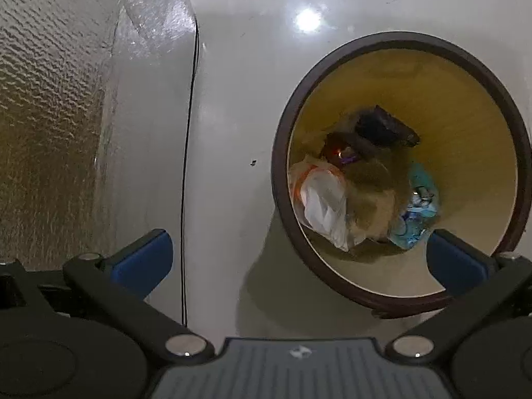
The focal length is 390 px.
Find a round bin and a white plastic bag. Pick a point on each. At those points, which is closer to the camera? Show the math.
Round bin: pixel (473, 147), depth ≈ 39.7 cm
White plastic bag: pixel (316, 182), depth ≈ 45.1 cm
Compare the depths: 39.7 < 45.1
Closer: round bin
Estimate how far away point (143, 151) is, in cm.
28.3
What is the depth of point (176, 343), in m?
0.062
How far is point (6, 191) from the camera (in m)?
0.108
